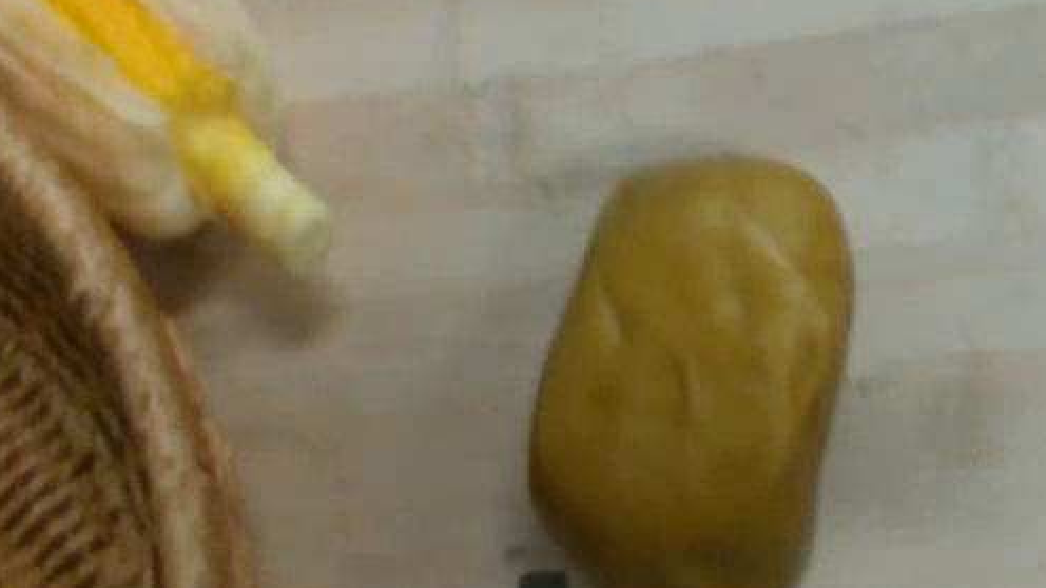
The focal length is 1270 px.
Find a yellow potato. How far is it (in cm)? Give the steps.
Location: (696, 359)
Endpoints: (546, 361), (830, 415)
Apparent size = sqrt((830 - 546)^2 + (415 - 361)^2) = 289 px
True size ≈ 5.5 cm
Depth = focal length * true size / apparent size = 1270 * 5.5 / 289 = 24.2 cm
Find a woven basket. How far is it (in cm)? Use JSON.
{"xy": [106, 561], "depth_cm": 28.0}
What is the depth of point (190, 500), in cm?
21.3
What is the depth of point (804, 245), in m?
0.237
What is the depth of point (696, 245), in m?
0.236
